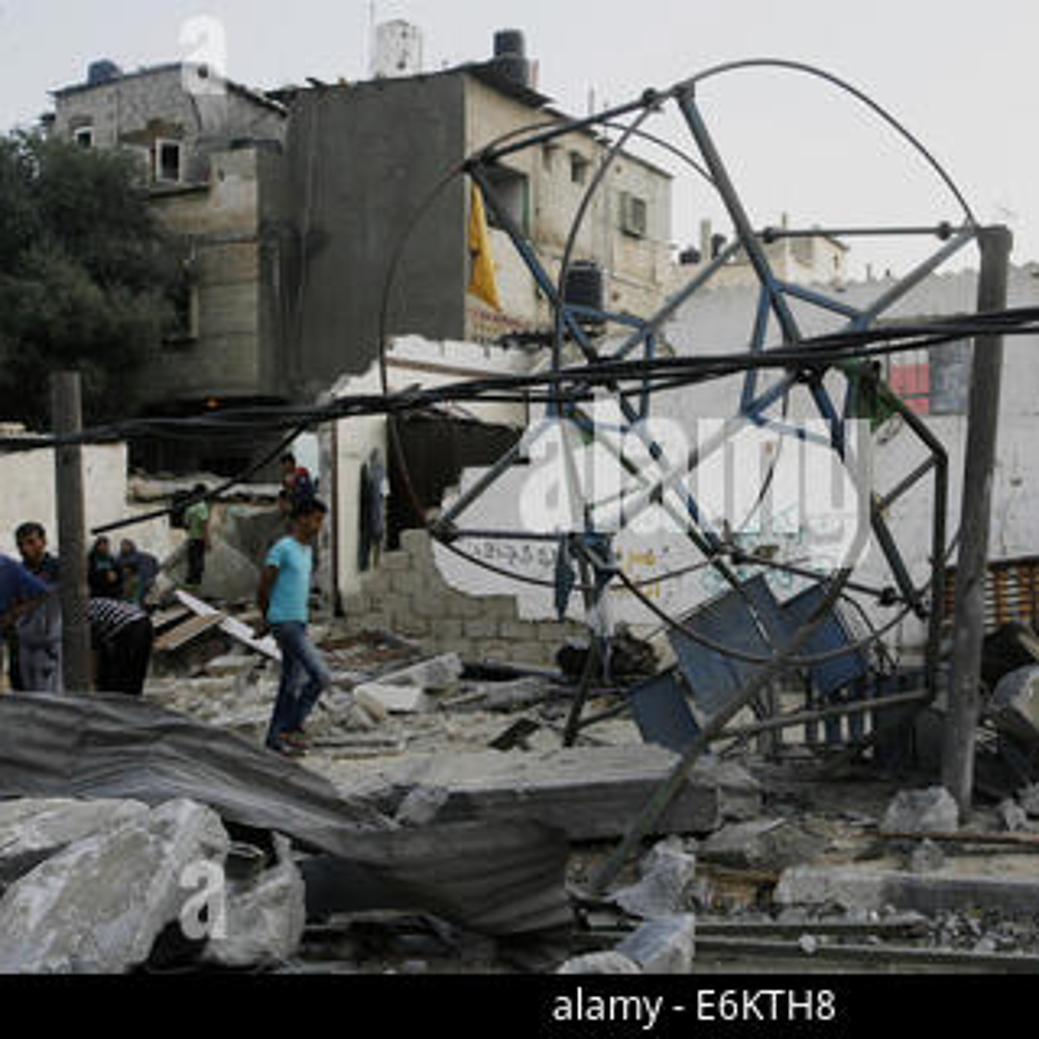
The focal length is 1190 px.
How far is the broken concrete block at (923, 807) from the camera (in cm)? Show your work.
Opposite edges: (879, 821), (958, 816)
True size ≈ 34.5 cm
Apparent size = √((958 − 879)² + (821 − 816)²) = 79 px
Distance from the camera = focal length × true size ÷ apparent size = 1190 × 34.5 ÷ 79 = 519.7 cm
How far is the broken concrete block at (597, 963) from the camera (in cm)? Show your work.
Opposite edges: (556, 967), (639, 967)
True size ≈ 21.2 cm
Apparent size = 639 − 556 = 83 px
Distance from the camera = focal length × true size ÷ apparent size = 1190 × 21.2 ÷ 83 = 304.0 cm
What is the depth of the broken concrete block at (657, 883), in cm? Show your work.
Opposite edges: (609, 894), (693, 894)
True size ≈ 30.5 cm
Apparent size = 693 − 609 = 84 px
Distance from the camera = focal length × true size ÷ apparent size = 1190 × 30.5 ÷ 84 = 432.1 cm
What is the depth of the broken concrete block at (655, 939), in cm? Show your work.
Opposite edges: (615, 947), (694, 947)
True size ≈ 22.0 cm
Apparent size = 694 − 615 = 79 px
Distance from the camera = focal length × true size ÷ apparent size = 1190 × 22.0 ÷ 79 = 331.4 cm
